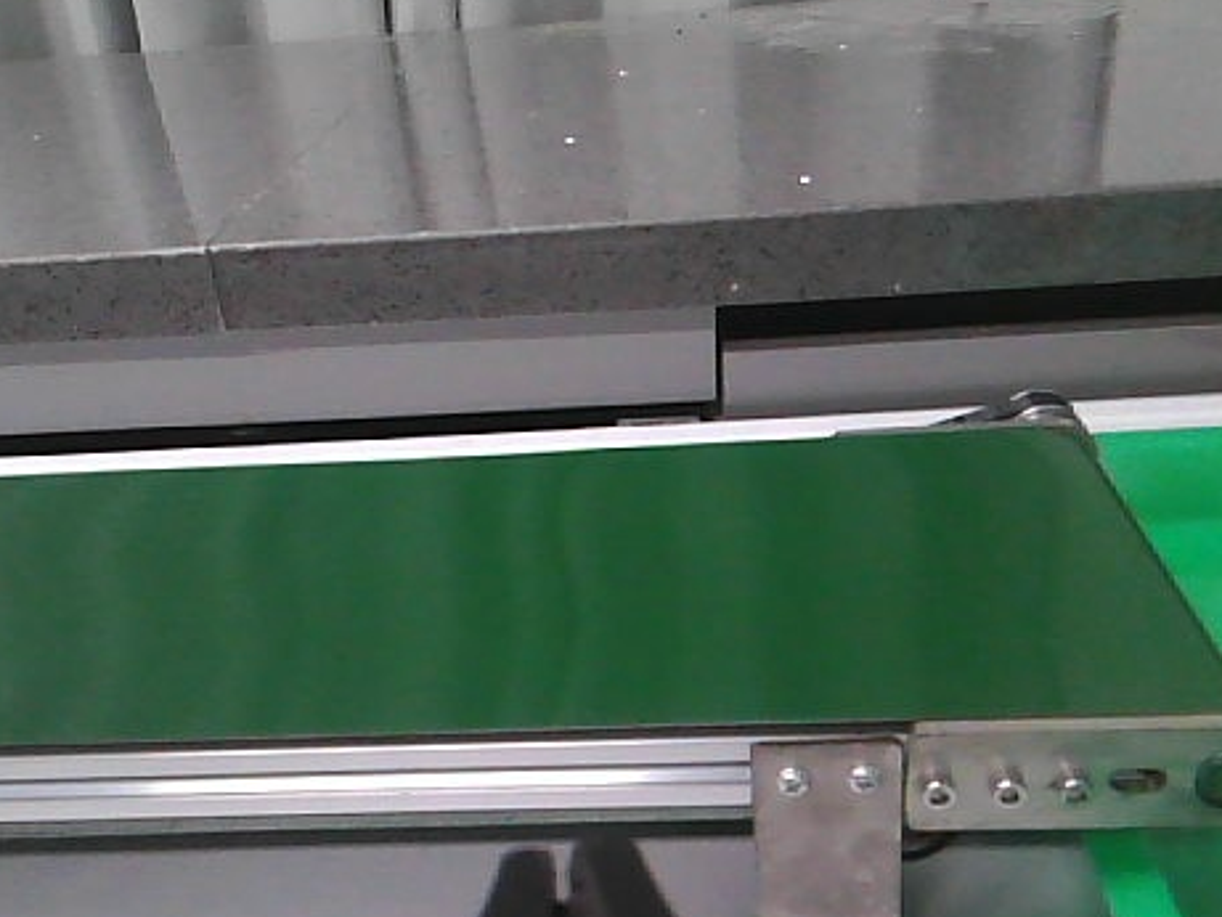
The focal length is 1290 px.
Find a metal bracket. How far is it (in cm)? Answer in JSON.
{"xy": [825, 796], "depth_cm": 29.8}
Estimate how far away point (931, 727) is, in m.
0.289
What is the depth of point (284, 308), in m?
0.583
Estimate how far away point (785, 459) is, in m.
0.408
